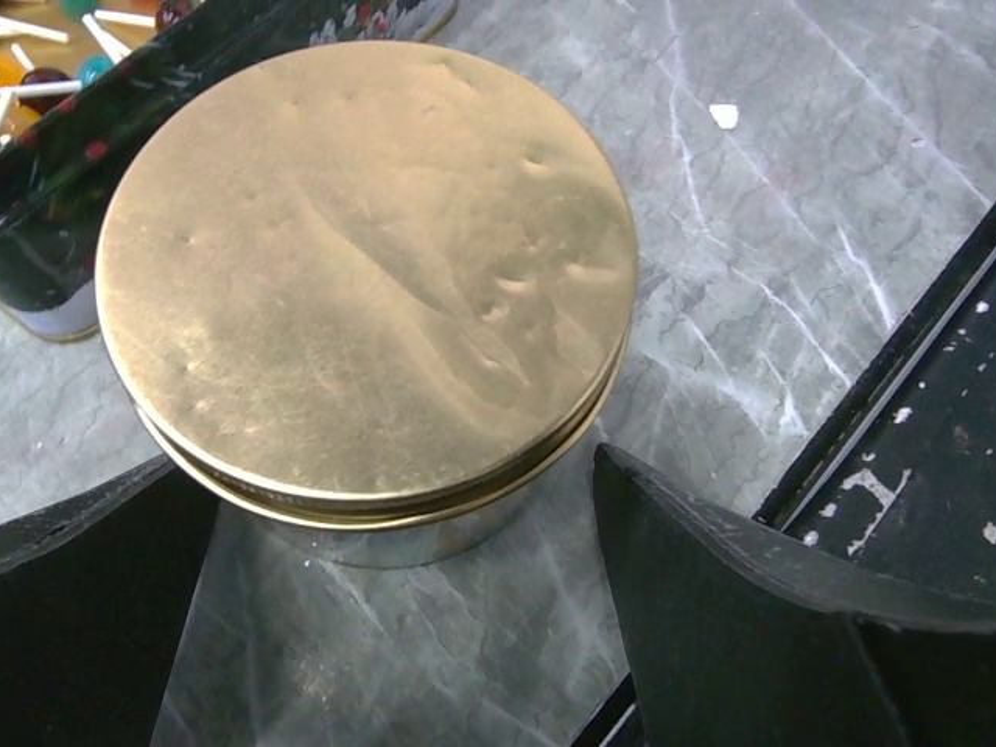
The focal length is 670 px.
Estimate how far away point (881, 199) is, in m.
0.185
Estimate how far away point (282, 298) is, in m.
0.096
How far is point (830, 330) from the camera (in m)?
0.168
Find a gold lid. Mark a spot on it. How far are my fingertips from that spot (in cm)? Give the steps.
Where the fingertips would meet: pixel (403, 456), depth: about 14.9 cm
Gold lid: pixel (371, 248), depth: about 10.0 cm
Ahead = object depth - fingertip depth = 10.0 - 14.9 = -4.9 cm
Right of the fingertips: about -0.3 cm
Down from the fingertips: about -3.7 cm
Total distance = sqrt(ahead^2 + right^2 + down^2) = sqrt((-4.9)^2 + (-0.3)^2 + (-3.7)^2) = 6.1 cm
